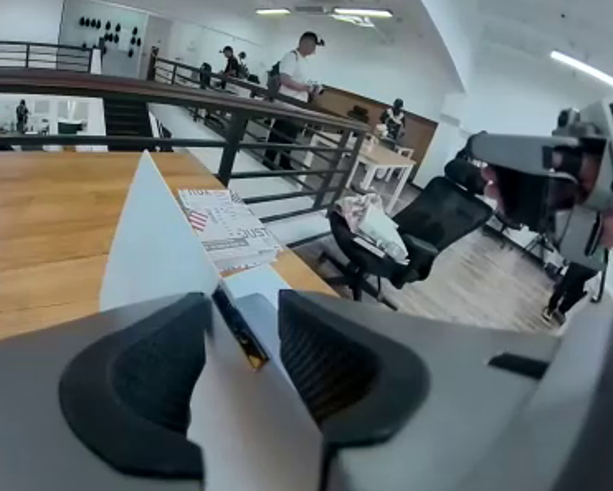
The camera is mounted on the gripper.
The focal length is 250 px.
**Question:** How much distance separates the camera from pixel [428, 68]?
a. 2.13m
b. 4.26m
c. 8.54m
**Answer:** b

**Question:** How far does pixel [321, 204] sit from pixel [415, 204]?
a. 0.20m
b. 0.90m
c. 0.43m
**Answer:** b

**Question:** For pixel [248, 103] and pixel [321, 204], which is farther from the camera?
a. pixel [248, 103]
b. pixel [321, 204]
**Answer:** b

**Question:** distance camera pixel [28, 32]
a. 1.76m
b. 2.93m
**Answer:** a

